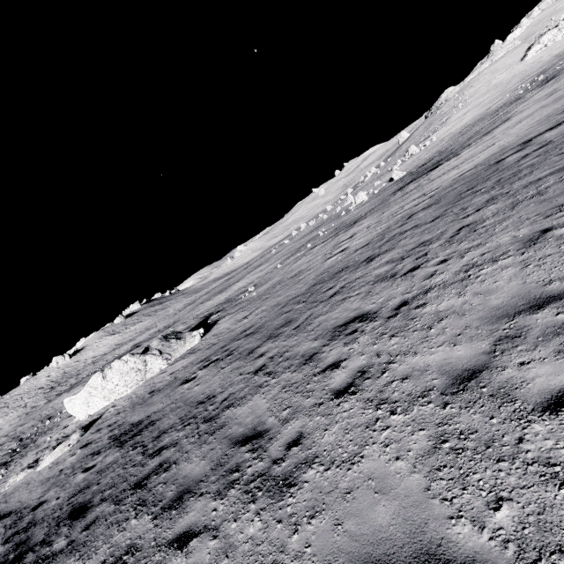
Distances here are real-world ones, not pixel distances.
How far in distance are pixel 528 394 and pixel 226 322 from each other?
19.3 m

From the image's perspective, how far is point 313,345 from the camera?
823 cm

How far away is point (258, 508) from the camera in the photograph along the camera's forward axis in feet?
14.1

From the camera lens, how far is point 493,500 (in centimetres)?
273

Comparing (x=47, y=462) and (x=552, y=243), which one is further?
(x=47, y=462)

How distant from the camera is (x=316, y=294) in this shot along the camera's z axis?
12.6m

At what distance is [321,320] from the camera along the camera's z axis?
954 centimetres

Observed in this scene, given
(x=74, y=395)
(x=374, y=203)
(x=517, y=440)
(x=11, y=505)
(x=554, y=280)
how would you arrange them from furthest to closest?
(x=374, y=203), (x=74, y=395), (x=11, y=505), (x=554, y=280), (x=517, y=440)

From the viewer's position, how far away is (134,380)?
60.2 ft

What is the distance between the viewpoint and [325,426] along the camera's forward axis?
5.03 meters

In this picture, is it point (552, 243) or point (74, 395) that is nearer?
point (552, 243)

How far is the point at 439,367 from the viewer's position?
464 centimetres

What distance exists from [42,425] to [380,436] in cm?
3537

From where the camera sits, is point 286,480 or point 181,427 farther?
point 181,427

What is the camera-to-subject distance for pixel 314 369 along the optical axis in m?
6.99

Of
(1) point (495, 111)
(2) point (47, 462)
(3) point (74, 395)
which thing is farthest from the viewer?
(1) point (495, 111)

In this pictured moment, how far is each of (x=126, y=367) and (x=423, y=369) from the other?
18769mm

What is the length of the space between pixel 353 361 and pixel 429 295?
245 cm

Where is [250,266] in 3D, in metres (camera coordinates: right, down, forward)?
(-6.48, -3.20, 58.44)

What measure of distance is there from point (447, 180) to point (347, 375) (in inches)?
651

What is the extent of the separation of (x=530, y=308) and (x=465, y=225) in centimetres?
544

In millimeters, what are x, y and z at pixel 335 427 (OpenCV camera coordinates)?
(916, 2505, 4844)

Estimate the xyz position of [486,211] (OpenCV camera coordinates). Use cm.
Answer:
(657, -229, 909)
